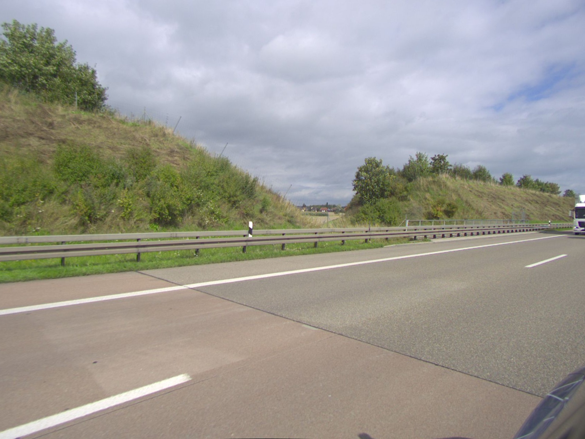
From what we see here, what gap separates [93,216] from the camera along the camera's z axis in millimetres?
13500

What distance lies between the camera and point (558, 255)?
15.1 meters

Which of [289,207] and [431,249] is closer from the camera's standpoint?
[431,249]

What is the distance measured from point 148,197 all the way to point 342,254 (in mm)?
8487

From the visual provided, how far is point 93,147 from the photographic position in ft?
50.3

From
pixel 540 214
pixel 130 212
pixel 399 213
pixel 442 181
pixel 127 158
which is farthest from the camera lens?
pixel 540 214

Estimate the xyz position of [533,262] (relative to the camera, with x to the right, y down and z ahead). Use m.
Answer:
(8.05, 1.39, 12.81)

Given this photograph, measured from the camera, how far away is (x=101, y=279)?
806 cm

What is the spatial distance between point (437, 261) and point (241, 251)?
6832 mm

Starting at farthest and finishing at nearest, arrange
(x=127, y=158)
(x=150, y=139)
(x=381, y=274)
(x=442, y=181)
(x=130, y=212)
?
(x=442, y=181) > (x=150, y=139) > (x=127, y=158) > (x=130, y=212) > (x=381, y=274)

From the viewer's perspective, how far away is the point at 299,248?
1556 centimetres

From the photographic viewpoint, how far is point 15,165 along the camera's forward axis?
12184 millimetres

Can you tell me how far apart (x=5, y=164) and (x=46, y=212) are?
6.64 ft

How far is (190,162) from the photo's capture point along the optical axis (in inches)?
738

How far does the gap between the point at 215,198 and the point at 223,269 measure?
8381 mm

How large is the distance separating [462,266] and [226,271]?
712 cm

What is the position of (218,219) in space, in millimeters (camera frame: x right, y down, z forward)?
(-3658, 16, 17576)

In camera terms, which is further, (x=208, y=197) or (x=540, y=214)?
(x=540, y=214)

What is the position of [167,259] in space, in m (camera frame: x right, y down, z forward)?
(-3.90, 1.21, 11.07)

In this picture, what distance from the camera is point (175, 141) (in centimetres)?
2362

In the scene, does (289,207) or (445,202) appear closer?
(289,207)

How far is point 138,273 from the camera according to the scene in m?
9.11

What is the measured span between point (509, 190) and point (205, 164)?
74236mm
